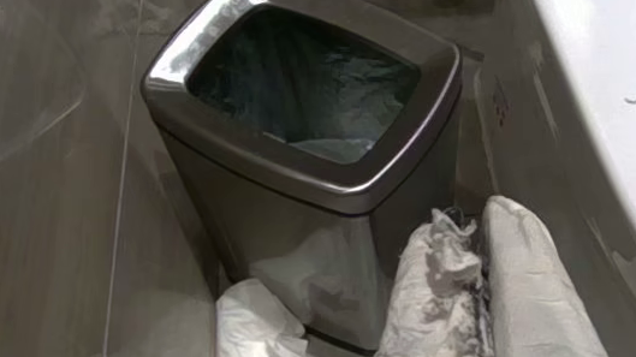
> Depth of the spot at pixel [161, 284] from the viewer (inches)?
27.6 in
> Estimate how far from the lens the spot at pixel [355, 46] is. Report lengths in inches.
27.0 in
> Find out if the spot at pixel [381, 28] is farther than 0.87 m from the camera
No
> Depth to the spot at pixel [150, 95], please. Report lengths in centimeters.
64.8 cm
